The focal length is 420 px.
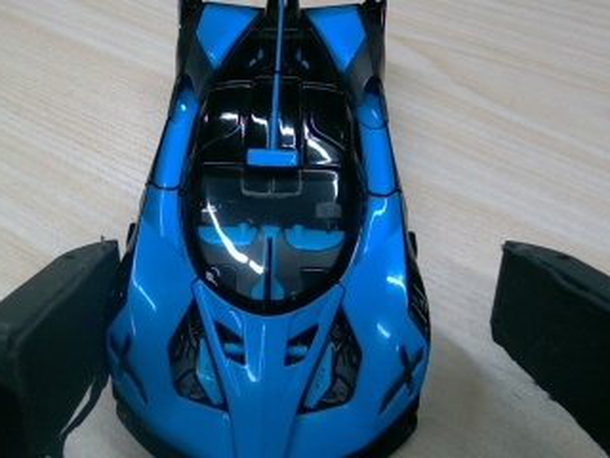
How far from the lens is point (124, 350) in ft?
0.248

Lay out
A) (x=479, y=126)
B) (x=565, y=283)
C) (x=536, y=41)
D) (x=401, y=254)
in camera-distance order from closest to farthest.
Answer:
(x=565, y=283), (x=401, y=254), (x=479, y=126), (x=536, y=41)

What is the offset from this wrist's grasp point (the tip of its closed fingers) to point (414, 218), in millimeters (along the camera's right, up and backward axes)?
(33, 10, -17)

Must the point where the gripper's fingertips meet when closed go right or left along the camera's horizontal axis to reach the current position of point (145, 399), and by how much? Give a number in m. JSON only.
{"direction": "left", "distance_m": 0.031}

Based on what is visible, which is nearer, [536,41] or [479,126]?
[479,126]

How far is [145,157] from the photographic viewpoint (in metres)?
0.135

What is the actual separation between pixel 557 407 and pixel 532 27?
0.529 ft

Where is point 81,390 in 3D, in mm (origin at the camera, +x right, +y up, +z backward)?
(-38, -28, -68)

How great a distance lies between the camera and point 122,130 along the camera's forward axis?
14.1 cm

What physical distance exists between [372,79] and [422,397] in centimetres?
8.7

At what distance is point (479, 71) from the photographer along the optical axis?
17.0 cm

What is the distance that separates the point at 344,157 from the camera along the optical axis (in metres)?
0.099

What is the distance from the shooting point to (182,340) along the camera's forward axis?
0.274 ft

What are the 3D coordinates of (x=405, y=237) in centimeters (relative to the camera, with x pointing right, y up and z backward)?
(2.3, -0.2, -9.7)

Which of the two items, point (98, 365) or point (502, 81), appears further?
point (502, 81)

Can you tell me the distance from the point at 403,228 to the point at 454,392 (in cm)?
4.2

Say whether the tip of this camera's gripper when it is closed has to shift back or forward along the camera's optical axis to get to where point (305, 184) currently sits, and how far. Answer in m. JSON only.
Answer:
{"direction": "back", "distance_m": 0.017}

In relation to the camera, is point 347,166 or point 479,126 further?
point 479,126

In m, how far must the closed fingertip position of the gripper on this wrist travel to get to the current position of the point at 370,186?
0.025

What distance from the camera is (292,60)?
0.119 metres

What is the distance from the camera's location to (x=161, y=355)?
8.1cm

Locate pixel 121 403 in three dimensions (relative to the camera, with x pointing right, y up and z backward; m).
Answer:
(-0.034, -0.033, -0.075)

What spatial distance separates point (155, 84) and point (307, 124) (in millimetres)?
85

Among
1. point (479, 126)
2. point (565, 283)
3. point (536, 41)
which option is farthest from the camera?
point (536, 41)

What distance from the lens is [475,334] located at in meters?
0.112
